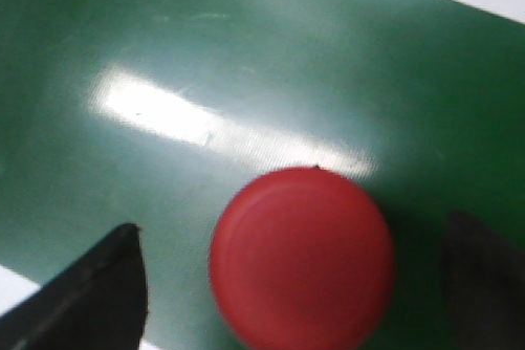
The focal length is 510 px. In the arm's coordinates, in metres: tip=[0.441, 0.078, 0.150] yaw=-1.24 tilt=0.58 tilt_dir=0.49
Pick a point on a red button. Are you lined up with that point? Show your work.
Red button: at (303, 260)
Spot straight below the gripper: (300, 258)
Gap right in the image ~ 0.001 m
Gap up in the image ~ 0.000 m
Image right, in the arm's axes = (cos(yaw), sin(yaw)) = (cos(-1.24), sin(-1.24)) = (0.325, -0.946)
Image up, in the arm's axes = (-sin(yaw), cos(yaw)) = (0.946, 0.325)
Move = gap right * image right + gap up * image up = 0.001 * (0.325, -0.946) + 0.000 * (0.946, 0.325) = (0.000, -0.001) m
New position = tip + move = (0.441, 0.078) + (0.000, -0.001) = (0.441, 0.077) m
Length of the move = sqrt(0.000**2 + (-0.001)**2) = 0.001 m
Lined up (within 0.02 m)? 0.001 < 0.02, so yes
